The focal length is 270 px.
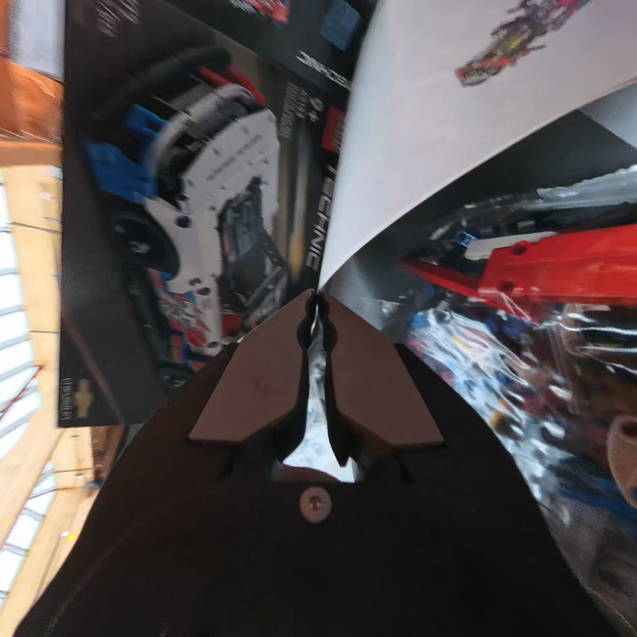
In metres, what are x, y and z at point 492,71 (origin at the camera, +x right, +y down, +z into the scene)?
(0.065, -0.092, 0.100)

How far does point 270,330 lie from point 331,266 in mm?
49

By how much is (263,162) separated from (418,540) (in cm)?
30.7

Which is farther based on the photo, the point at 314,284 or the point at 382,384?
the point at 314,284

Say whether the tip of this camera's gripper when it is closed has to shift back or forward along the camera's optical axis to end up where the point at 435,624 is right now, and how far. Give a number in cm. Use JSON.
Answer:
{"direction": "back", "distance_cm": 11.5}

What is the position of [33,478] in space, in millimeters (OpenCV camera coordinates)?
(-4371, 2448, 4096)

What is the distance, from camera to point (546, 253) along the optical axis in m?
0.101

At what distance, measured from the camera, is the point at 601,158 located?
0.116 m

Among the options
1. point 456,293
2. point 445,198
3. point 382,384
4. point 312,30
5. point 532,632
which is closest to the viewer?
point 532,632

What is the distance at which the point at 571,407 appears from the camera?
91mm

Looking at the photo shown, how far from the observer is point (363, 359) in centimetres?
8.8

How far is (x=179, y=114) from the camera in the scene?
0.232 m

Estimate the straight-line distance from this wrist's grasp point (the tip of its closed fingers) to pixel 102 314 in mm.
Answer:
229

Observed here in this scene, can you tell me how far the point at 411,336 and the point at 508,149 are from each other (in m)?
0.121

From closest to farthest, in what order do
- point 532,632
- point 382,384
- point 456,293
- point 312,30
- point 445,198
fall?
point 532,632 → point 382,384 → point 456,293 → point 445,198 → point 312,30

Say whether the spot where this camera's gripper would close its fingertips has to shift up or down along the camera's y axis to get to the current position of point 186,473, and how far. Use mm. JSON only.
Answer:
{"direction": "down", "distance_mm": 49}

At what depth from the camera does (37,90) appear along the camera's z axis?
4.211 metres

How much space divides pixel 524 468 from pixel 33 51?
0.703m

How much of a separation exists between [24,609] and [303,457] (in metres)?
7.925

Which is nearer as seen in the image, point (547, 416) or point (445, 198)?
point (547, 416)

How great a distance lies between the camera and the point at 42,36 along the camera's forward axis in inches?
14.43

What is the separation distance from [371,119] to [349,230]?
6.8 cm

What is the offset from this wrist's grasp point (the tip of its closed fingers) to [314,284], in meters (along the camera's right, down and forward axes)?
(-0.004, -0.027, 0.180)

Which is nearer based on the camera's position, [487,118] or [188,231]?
[487,118]

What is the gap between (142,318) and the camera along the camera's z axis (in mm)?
269

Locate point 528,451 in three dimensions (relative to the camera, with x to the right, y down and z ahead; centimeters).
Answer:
(8.0, 5.1, 10.2)

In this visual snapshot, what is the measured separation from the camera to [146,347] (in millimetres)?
278
